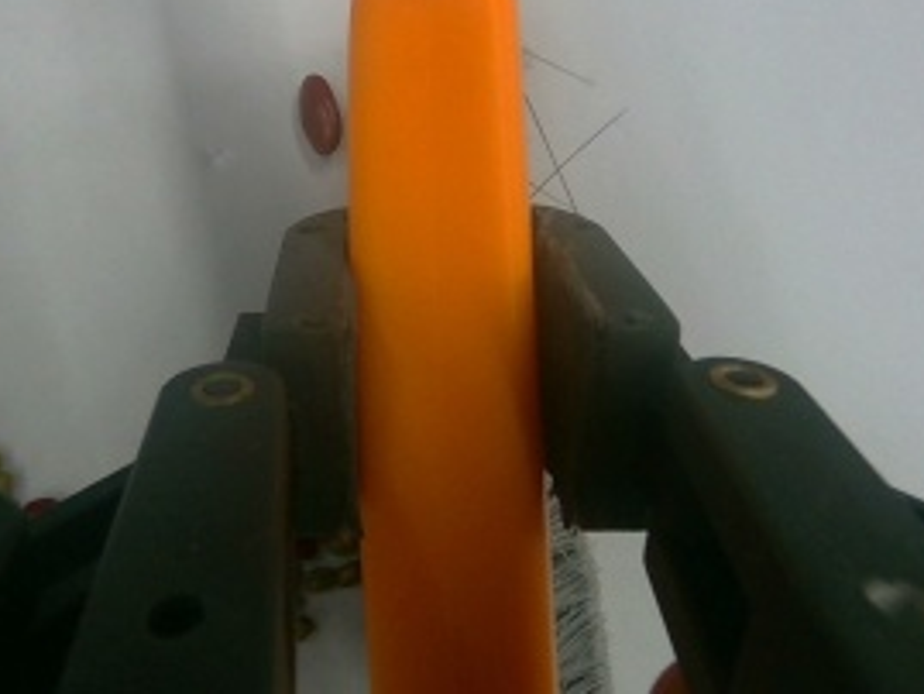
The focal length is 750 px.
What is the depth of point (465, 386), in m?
0.083
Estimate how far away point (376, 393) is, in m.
0.084
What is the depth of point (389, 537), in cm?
8.4
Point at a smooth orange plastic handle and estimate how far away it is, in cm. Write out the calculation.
Position in the image: (437, 300)
Endpoints: (355, 286), (533, 278)
Size in the image = sqrt((533 - 355)**2 + (286 - 278)**2) = 178 px
Real size ~ 2.1 cm
Depth = focal length * real size / size in the image = 750 * 2.1 / 178 = 8.8 cm
